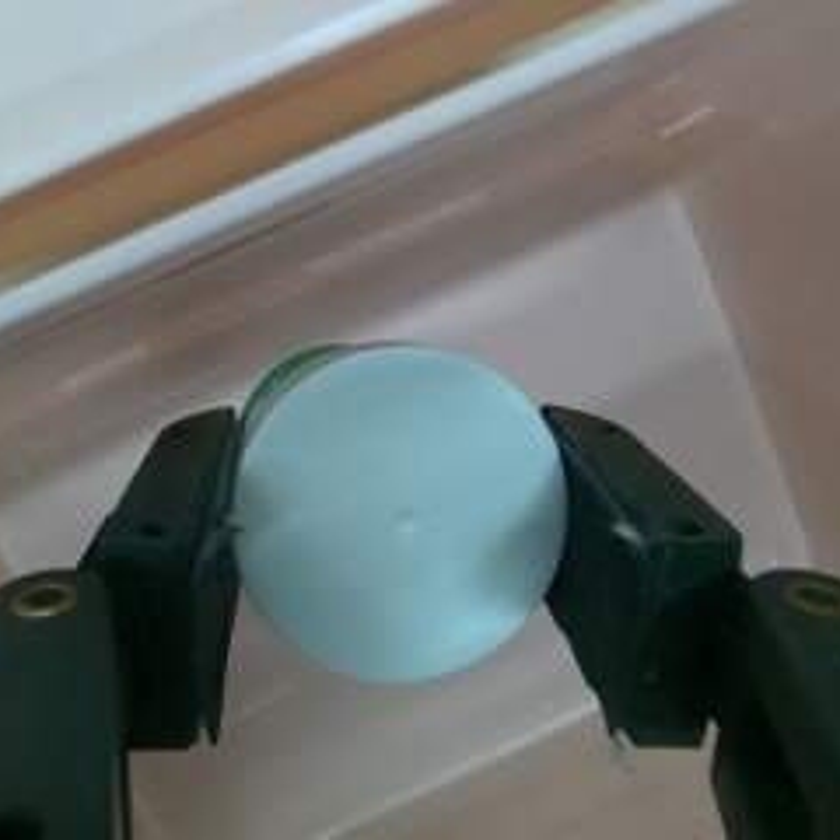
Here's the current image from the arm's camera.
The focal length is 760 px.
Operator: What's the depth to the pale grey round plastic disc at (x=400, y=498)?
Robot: 9.0cm
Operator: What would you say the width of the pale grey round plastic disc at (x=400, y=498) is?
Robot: 3.9cm
